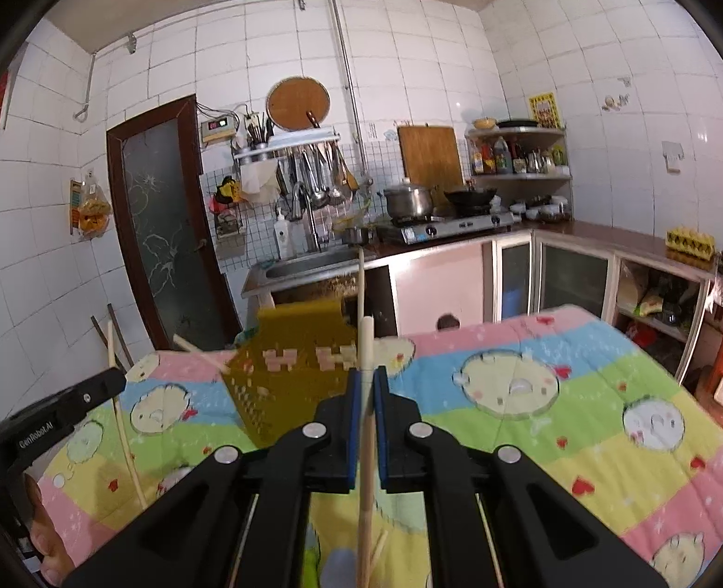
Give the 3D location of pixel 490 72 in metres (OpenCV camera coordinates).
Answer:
(1.046, -1.820, 1.642)

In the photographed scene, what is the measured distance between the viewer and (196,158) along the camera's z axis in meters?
1.30

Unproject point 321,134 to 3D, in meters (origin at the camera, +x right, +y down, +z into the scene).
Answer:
(-0.226, -0.904, 1.438)

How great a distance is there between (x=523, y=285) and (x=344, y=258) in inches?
41.20

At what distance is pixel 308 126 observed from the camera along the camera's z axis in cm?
142.9

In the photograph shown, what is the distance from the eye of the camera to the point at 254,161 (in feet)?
4.38

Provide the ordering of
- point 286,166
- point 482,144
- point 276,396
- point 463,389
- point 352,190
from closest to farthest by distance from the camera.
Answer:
1. point 276,396
2. point 463,389
3. point 286,166
4. point 352,190
5. point 482,144

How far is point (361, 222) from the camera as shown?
5.374ft

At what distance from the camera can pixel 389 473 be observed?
6.1 centimetres

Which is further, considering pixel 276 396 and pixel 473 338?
pixel 473 338

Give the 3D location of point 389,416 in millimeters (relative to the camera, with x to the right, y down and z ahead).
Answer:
(9, 38, 83)

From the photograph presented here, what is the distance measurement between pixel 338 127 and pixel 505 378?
161.7 cm

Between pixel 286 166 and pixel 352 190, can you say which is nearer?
pixel 286 166

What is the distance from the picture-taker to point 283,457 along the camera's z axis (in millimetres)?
61

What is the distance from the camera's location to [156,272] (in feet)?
4.65

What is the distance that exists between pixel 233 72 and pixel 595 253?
2192 millimetres

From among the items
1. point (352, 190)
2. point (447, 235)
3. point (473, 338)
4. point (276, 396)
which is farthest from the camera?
point (352, 190)

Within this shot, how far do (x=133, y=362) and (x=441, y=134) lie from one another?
2596 millimetres

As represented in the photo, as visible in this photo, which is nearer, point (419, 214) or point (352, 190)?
point (419, 214)

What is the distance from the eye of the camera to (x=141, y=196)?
126.0 cm

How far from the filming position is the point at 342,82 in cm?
140.6

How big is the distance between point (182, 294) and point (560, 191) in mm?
2609

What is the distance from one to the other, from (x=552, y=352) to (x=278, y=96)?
173.6 cm
